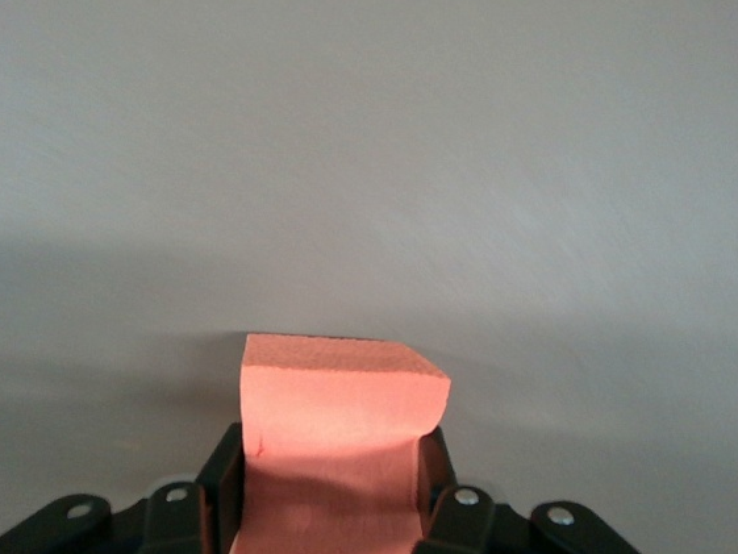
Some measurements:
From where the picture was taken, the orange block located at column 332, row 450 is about 14.3 cm away.
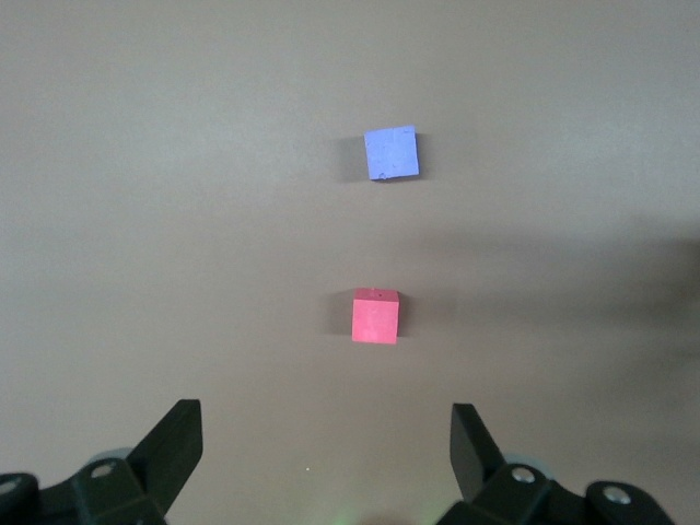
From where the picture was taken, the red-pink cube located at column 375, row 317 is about 56.4 cm away.
